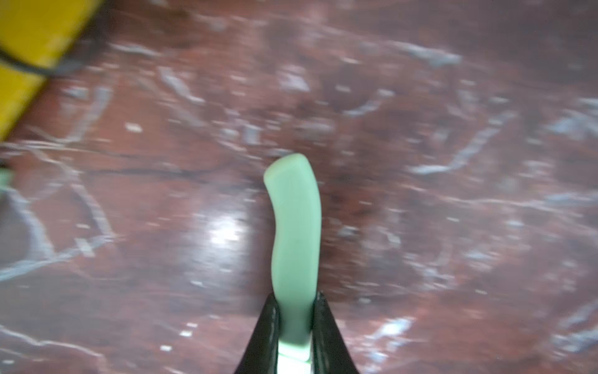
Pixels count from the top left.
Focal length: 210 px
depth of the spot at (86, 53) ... 7 centimeters
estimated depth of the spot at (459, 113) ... 7 centimeters
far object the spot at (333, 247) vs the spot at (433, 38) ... The spot at (333, 247)
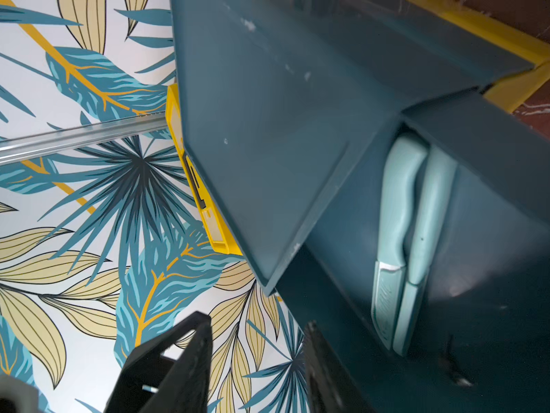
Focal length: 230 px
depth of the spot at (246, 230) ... 21 centimeters
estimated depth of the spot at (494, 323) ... 14 centimeters
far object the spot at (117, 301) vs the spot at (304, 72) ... The spot at (117, 301)
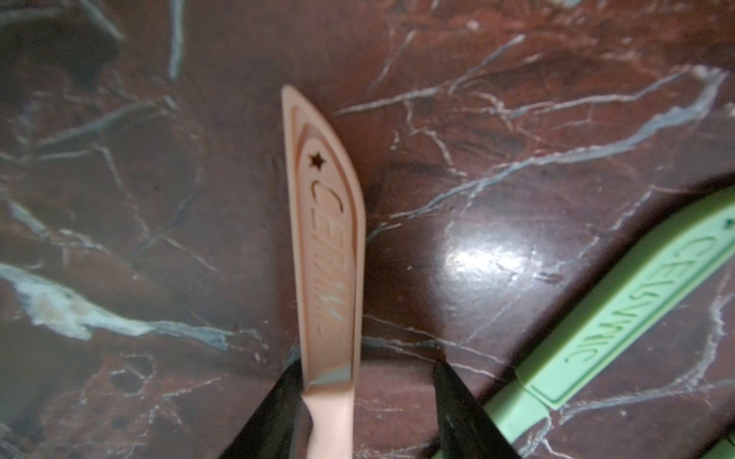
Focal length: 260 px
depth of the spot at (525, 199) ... 7 centimeters
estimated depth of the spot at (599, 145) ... 6 centimeters
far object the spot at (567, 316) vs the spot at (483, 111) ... The spot at (567, 316)
